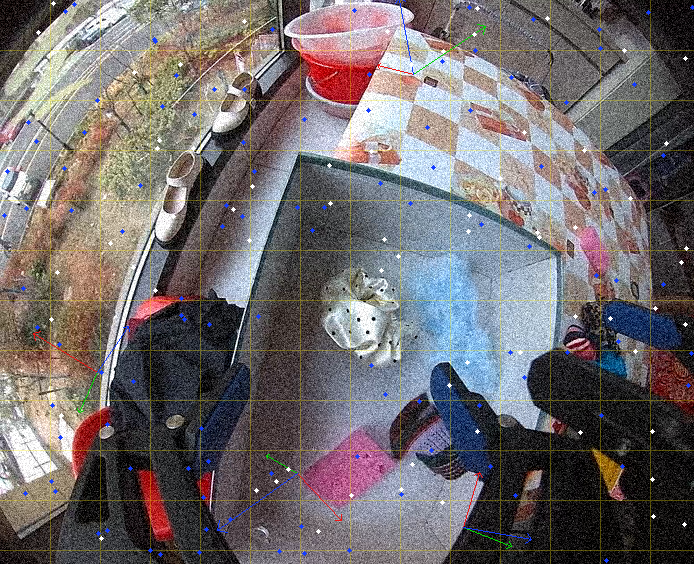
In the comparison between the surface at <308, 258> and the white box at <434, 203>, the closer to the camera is the white box at <434, 203>.
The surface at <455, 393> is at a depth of nine centimetres.
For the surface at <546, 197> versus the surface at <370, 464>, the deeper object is the surface at <546, 197>.
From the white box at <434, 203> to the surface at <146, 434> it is nineteen centimetres.
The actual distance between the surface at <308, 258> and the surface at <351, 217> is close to five centimetres.
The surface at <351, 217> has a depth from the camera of twenty centimetres.
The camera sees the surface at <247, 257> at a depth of seventy-nine centimetres.
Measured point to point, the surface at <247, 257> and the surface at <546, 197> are seventy-seven centimetres apart.
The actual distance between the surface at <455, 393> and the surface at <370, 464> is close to fifteen centimetres.
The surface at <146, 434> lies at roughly six centimetres from the camera.
